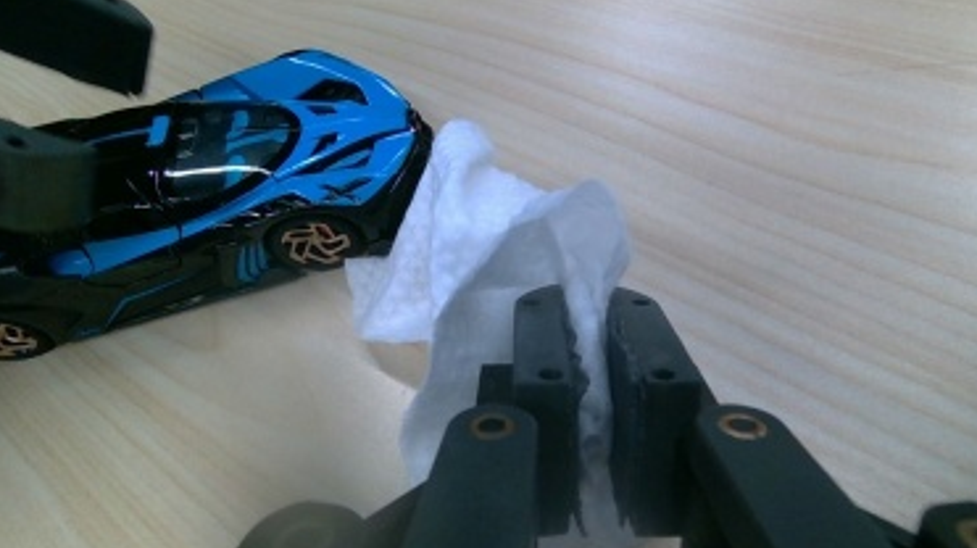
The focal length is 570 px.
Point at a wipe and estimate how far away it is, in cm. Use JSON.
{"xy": [451, 275], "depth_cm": 10.3}
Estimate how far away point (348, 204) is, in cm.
14.0
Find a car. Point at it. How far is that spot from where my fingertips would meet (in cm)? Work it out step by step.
Where the fingertips would meet: pixel (576, 332), depth ~ 11.2 cm
Car: pixel (262, 169), depth ~ 14.7 cm
Forward = object depth - fingertip depth = 14.7 - 11.2 = 3.5 cm
Right of the fingertips ~ -7.8 cm
Down from the fingertips ~ -4.0 cm
Straight-line distance = sqrt(forward**2 + right**2 + down**2) = sqrt(3.5**2 + (-7.8)**2 + (-4.0)**2) = 9.4 cm
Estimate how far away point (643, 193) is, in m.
0.151
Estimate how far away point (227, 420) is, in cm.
13.8
